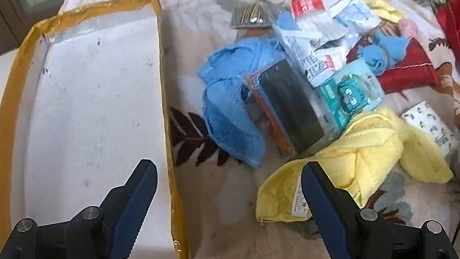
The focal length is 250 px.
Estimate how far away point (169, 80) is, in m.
0.253
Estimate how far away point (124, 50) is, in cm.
27.2
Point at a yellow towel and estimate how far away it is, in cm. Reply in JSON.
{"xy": [377, 139], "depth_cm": 17.4}
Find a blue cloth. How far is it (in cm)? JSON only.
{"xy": [232, 130], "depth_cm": 20.5}
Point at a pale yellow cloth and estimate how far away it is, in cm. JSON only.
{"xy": [379, 5], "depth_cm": 33.9}
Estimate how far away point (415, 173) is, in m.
0.189
